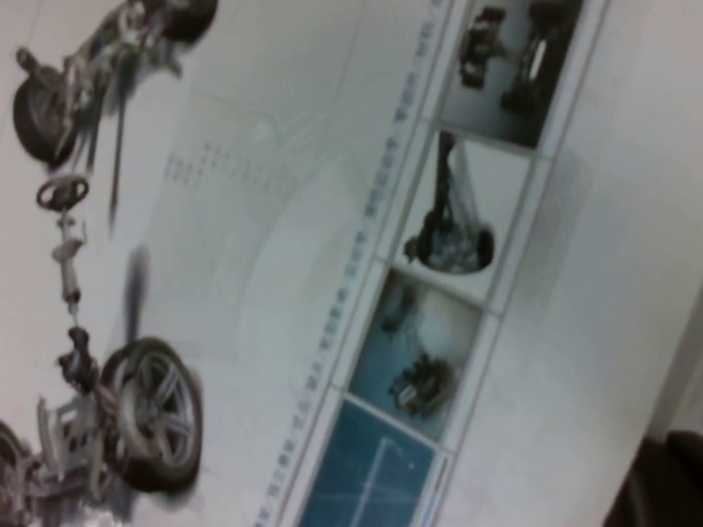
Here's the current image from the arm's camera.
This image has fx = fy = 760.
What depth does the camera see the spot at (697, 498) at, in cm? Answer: 9.1 cm
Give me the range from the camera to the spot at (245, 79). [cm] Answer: 17.7 cm
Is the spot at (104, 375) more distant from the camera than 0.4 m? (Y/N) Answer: N
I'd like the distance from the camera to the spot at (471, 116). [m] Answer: 0.149 m
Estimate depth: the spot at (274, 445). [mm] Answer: 167 mm
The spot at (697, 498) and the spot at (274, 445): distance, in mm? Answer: 97 mm
